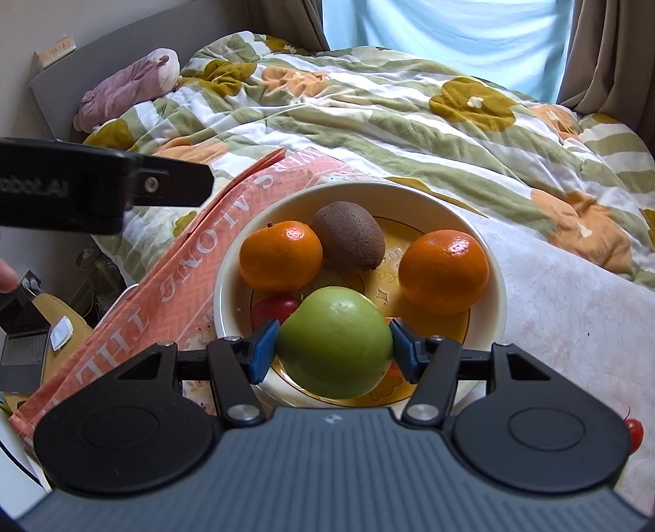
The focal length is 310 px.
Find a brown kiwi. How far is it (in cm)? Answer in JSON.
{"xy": [349, 235], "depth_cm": 21.5}
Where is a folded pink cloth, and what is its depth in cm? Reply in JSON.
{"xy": [176, 278], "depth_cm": 24.0}
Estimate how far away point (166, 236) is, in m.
0.566
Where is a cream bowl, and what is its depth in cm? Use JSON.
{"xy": [493, 266], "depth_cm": 19.5}
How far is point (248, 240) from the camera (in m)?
0.202
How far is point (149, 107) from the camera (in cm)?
75.1
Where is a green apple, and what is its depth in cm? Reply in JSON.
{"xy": [335, 343], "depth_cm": 10.9}
